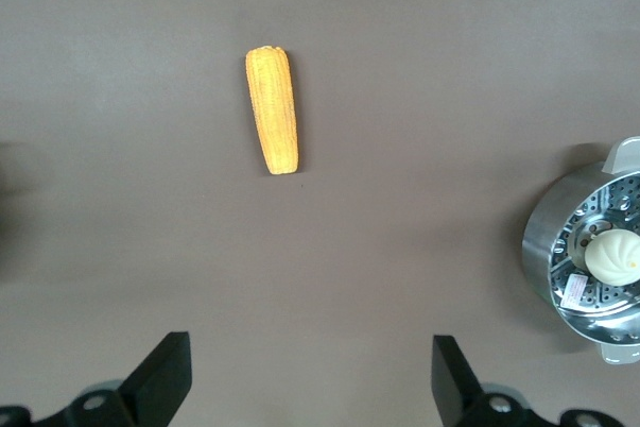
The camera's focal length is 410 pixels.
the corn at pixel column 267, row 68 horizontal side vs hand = Left.
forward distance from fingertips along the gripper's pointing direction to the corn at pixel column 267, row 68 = 34.1 centimeters.
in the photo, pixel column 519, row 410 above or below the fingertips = Below.
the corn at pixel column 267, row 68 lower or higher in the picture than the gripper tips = Higher.
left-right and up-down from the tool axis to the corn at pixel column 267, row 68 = Left by 7.3 centimeters, up by 17.0 centimeters.
